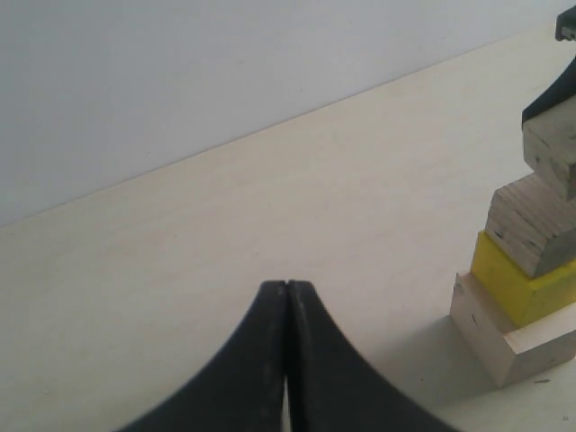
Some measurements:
Estimate the distance from the camera to pixel 304,140. (Unit: cm)
67.8
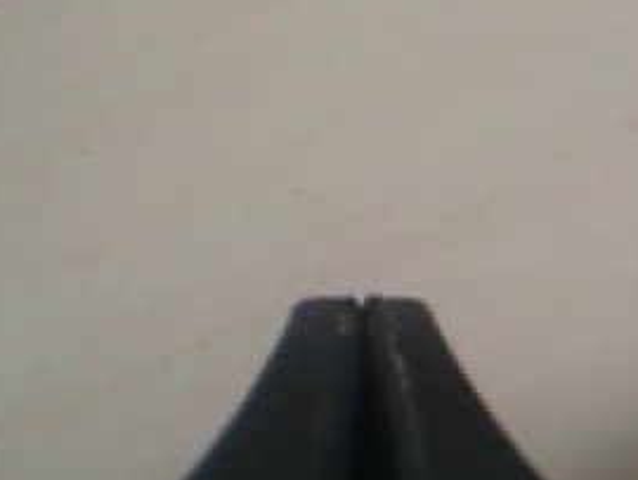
Estimate the distance from the camera to pixel 329,474. (Unit: cm)
8.7
